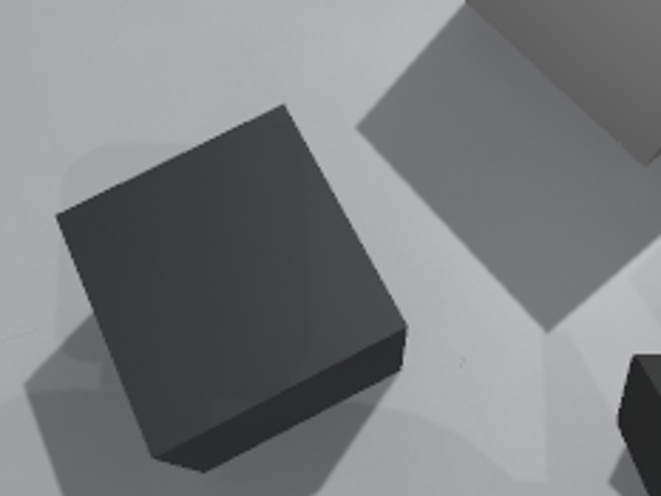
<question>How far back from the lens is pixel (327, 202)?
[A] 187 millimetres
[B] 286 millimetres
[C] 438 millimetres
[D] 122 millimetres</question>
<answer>D</answer>
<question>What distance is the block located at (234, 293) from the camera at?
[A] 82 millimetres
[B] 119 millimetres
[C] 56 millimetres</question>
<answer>B</answer>
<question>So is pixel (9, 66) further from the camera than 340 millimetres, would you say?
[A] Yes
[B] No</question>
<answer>B</answer>
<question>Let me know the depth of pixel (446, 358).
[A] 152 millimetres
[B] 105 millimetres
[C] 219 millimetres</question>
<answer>A</answer>
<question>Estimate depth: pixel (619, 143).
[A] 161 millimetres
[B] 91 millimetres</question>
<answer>A</answer>
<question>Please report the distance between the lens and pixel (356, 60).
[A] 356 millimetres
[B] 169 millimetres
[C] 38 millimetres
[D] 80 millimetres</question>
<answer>B</answer>
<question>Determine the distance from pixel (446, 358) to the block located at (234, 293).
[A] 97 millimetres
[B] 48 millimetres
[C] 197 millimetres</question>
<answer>B</answer>
